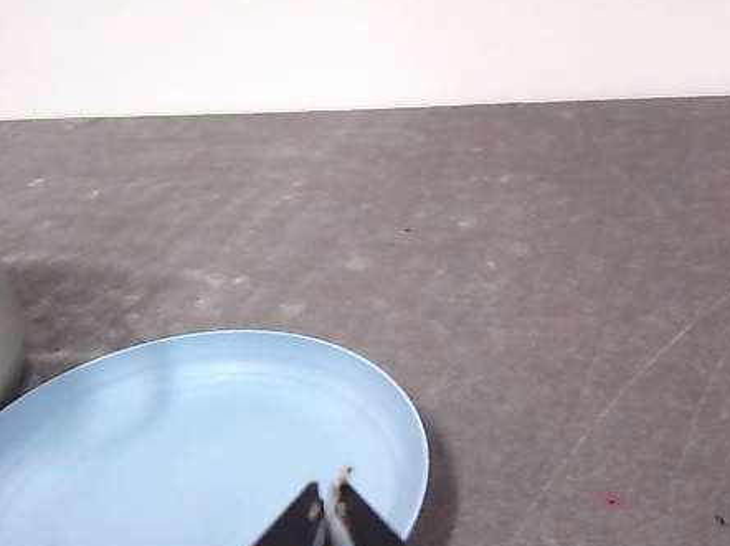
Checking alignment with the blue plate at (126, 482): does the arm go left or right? left
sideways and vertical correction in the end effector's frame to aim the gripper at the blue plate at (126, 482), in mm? 87 millimetres left, then 96 millimetres down
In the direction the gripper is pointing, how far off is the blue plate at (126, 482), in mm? roughly 167 millimetres
